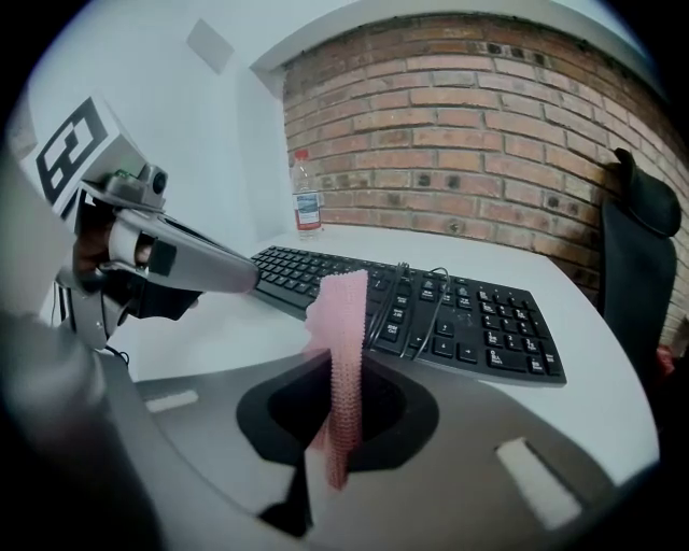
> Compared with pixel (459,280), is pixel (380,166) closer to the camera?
no
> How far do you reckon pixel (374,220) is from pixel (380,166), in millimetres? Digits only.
168
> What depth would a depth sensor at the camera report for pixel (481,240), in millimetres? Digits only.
371
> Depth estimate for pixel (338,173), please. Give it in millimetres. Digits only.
501
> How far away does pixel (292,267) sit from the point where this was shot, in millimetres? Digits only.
232
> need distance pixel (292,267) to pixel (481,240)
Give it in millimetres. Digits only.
483
